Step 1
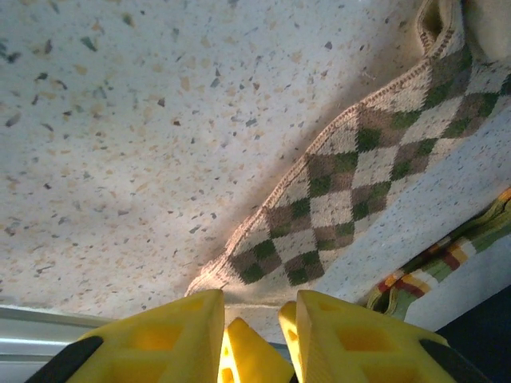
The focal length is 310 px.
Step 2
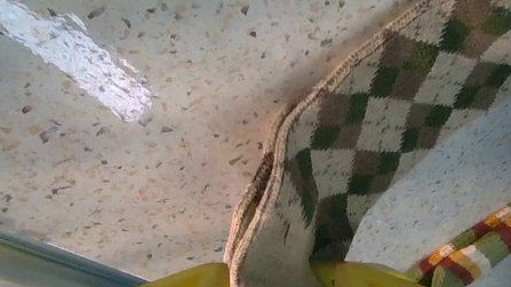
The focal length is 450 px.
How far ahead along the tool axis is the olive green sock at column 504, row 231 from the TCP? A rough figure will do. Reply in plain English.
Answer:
18 centimeters more.
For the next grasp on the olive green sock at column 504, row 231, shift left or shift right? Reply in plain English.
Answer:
Going by the photo, right.
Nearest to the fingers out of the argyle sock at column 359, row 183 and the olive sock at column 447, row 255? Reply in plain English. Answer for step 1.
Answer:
The nearer one: the argyle sock.
